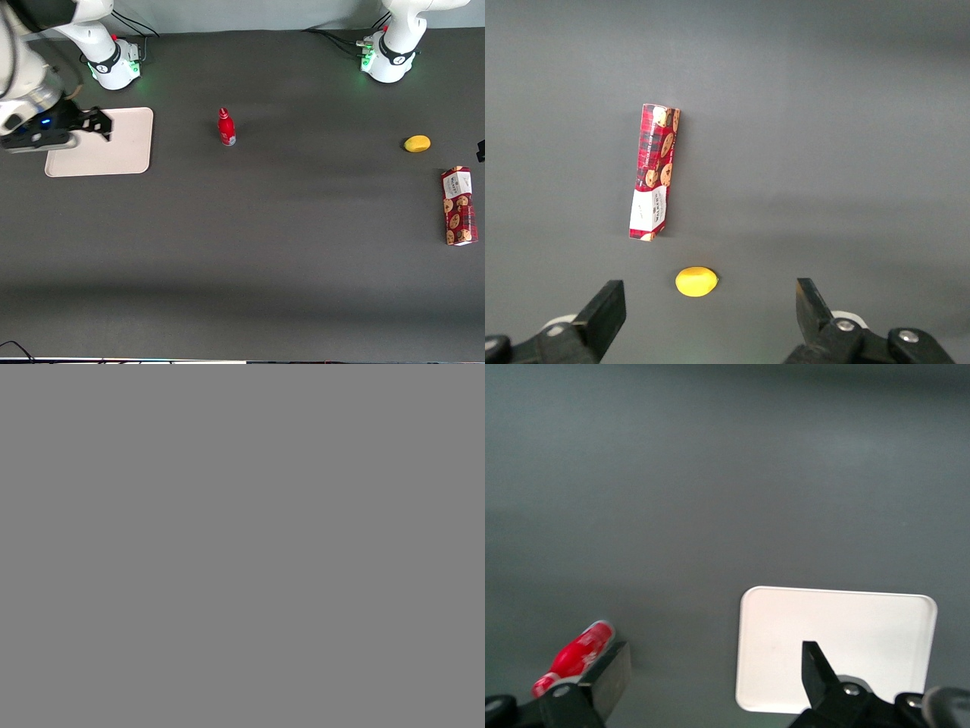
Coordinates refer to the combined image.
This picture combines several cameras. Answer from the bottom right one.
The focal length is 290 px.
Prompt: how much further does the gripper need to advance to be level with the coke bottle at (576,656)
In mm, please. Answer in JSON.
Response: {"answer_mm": 293}

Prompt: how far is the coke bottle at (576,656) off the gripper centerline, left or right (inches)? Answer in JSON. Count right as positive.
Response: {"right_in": -9.5}

